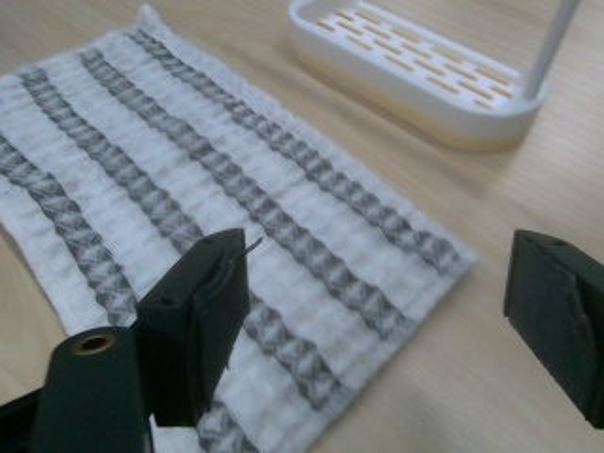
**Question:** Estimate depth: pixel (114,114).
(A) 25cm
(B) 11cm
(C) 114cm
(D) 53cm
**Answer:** A

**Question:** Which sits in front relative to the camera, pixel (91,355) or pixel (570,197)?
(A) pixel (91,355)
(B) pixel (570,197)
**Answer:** A

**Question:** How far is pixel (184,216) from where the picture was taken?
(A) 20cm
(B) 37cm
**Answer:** A

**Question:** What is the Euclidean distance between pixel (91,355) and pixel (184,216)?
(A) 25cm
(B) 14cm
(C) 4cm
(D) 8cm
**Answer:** B

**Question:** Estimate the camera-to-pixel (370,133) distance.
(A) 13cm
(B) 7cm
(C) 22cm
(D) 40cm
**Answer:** C

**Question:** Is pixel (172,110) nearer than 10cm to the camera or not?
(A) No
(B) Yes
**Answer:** A

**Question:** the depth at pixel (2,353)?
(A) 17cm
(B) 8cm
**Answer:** A

